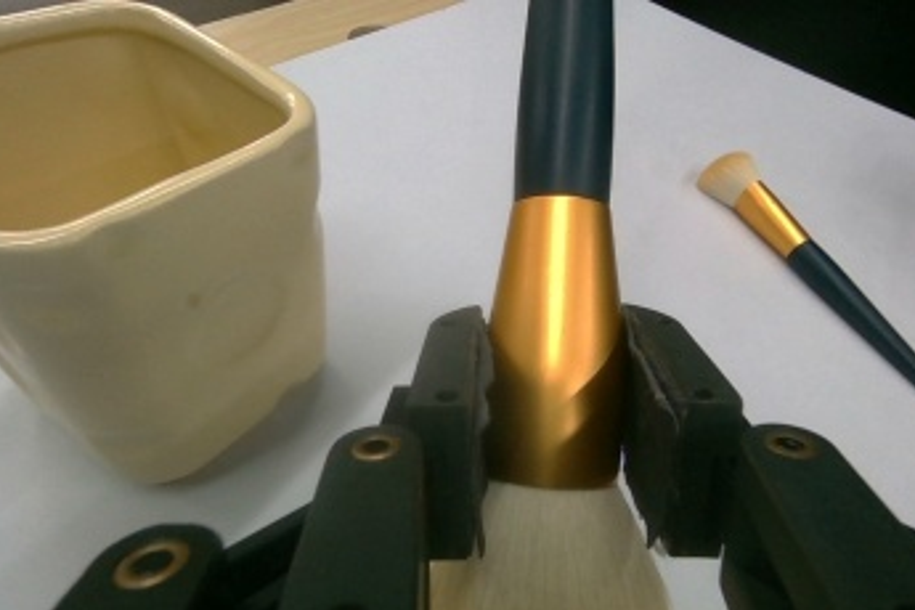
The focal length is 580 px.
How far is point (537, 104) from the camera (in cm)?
8.2
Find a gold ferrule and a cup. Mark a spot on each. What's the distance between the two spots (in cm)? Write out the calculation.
Gold ferrule: pixel (552, 438), depth ≈ 7.7 cm
Cup: pixel (131, 247), depth ≈ 11.5 cm
Difference in the image plane ≈ 8.6 cm
Depth difference = 11.5 - 7.7 = 3.8 cm
Total distance = sqrt(difference in the image plane^2 + depth difference^2) = sqrt(8.6^2 + 3.8^2) = 9.4 cm
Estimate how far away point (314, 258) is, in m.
0.172
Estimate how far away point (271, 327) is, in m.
0.171
